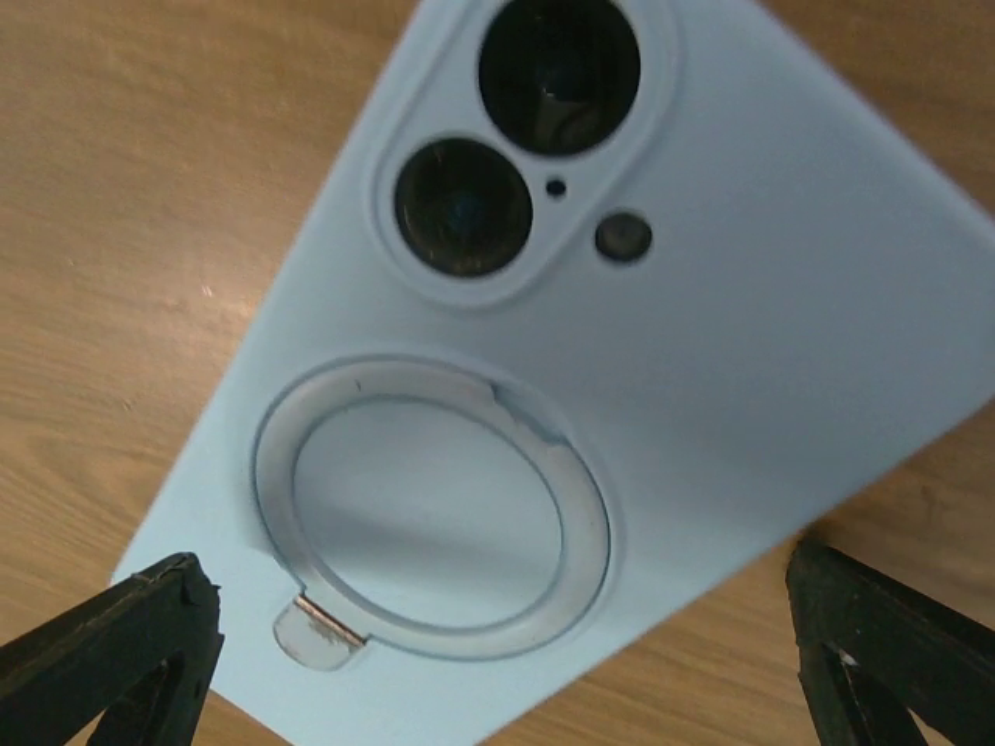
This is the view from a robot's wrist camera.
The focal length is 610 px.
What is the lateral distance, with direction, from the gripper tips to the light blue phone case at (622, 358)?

0.6in to the right.

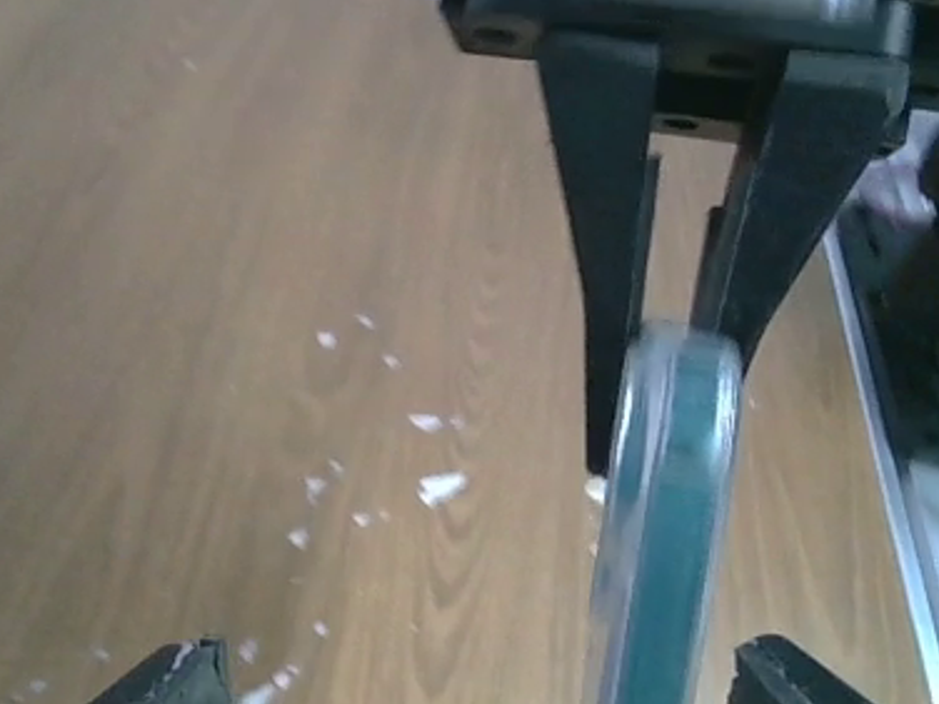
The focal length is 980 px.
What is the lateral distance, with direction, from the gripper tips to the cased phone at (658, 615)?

0.8in to the right.

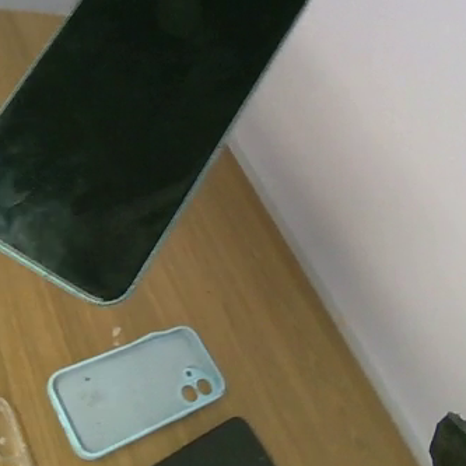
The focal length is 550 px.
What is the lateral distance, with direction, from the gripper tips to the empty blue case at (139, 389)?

1.2in to the left.

